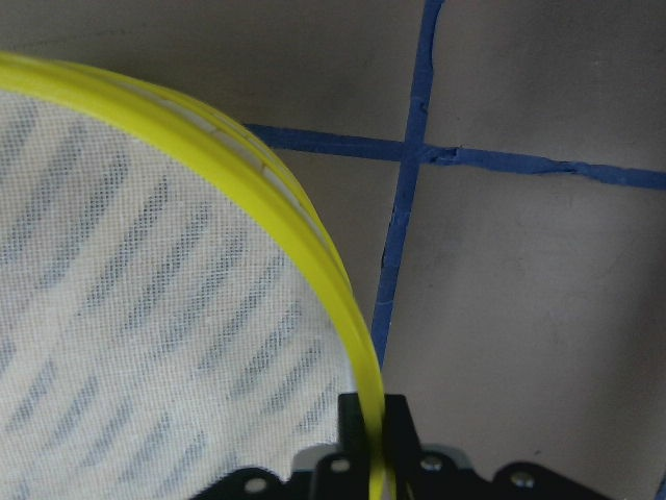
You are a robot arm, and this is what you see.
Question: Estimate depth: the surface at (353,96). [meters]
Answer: 0.233 meters

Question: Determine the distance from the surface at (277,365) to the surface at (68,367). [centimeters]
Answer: 6.8 centimeters

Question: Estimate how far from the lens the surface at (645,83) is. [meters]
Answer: 0.251 meters

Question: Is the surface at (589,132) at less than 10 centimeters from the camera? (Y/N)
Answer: N

